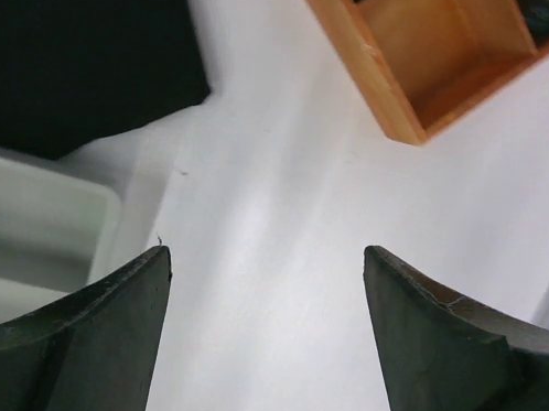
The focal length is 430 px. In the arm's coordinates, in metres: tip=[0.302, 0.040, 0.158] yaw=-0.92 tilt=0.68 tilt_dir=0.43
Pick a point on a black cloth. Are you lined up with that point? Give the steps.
Black cloth: at (57, 43)
Going straight down, the gripper lands at: (229, 181)
Offset right in the image ~ -0.092 m
Offset up in the image ~ 0.082 m
Image right, in the arm's axes = (cos(yaw), sin(yaw)) = (cos(-0.92), sin(-0.92)) = (0.606, -0.796)
Image up, in the arm's axes = (-sin(yaw), cos(yaw)) = (0.796, 0.606)
Move = offset right * image right + offset up * image up = -0.092 * (0.606, -0.796) + 0.082 * (0.796, 0.606) = (0.010, 0.123) m
Goal = tip + move = (0.302, 0.040) + (0.010, 0.123) = (0.312, 0.163) m
Length of the move = sqrt(0.010**2 + 0.123**2) = 0.123 m
Lined up (within 0.02 m)? 0.123 >= 0.02, so no
